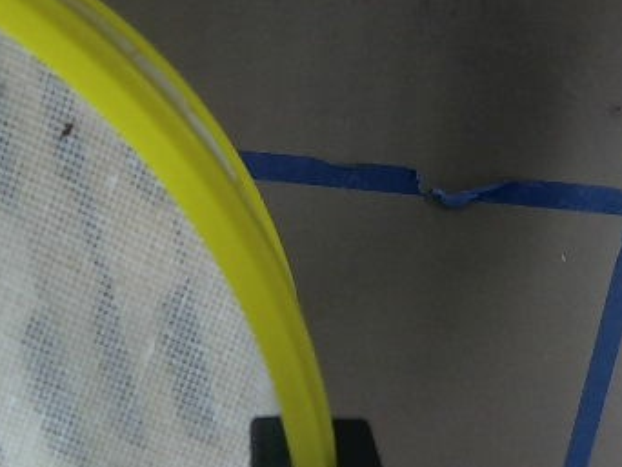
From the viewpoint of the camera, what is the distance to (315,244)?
0.303 metres

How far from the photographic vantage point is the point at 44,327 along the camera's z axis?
16.9 cm

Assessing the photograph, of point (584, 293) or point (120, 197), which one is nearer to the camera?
point (120, 197)

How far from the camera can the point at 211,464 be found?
169 mm

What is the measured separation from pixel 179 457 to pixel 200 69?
144 millimetres

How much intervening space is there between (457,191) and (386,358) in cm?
6.9

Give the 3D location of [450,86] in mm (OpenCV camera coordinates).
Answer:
(47, -50, 290)

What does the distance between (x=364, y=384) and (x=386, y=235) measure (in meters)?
0.060

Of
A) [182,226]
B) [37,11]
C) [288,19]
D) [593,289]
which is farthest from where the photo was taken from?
[593,289]

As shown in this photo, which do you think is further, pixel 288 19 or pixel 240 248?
pixel 288 19

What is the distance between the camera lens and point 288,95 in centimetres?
28.3

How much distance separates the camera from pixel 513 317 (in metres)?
0.324

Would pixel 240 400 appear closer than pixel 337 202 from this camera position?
Yes

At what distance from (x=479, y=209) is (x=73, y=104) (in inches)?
7.43

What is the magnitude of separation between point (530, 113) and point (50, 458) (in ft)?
0.649

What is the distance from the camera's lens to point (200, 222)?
0.125 meters

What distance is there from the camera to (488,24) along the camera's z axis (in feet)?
0.932

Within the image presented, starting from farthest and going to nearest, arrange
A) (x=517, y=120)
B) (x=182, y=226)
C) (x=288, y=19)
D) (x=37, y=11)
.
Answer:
(x=517, y=120) → (x=288, y=19) → (x=182, y=226) → (x=37, y=11)

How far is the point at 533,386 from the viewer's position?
335 mm

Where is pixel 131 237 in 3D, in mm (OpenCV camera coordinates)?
(-34, 1, 158)

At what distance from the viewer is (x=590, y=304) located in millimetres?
326

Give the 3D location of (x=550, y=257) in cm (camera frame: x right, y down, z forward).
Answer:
(8.7, 0.8, 31.7)

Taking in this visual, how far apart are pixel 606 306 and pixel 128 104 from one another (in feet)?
0.834
